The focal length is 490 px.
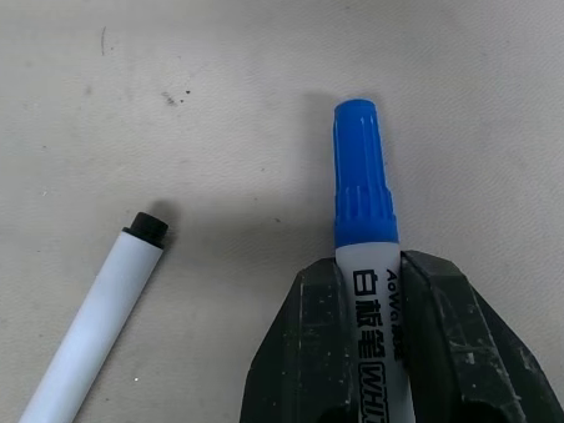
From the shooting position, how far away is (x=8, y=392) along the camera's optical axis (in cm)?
11.1

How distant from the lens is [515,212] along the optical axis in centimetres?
10.7

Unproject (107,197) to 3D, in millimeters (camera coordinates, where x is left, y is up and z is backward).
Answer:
(41, 3, -120)

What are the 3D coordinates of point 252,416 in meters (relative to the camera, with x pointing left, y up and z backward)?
(0.004, -0.027, -0.064)

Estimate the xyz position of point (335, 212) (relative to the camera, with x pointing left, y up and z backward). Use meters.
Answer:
(-0.012, 0.000, -0.112)

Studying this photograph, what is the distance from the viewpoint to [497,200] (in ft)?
0.36

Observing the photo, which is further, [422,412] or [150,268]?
[150,268]

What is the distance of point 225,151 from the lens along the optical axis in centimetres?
11.9

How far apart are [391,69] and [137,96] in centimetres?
6.3

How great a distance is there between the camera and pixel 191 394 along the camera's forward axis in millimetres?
106

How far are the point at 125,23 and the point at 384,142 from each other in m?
0.07

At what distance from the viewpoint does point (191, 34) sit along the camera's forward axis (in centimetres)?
12.9

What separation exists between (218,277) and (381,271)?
0.123 ft

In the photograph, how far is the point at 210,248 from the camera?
0.372 ft

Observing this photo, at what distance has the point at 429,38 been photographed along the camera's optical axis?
0.12 m

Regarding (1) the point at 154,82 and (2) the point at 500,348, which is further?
(1) the point at 154,82

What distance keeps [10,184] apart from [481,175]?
113 millimetres

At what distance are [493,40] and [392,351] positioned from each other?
82 mm

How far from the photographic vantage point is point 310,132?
0.387 ft

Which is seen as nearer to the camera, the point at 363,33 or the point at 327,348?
the point at 327,348

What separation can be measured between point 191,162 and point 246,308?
3.7cm
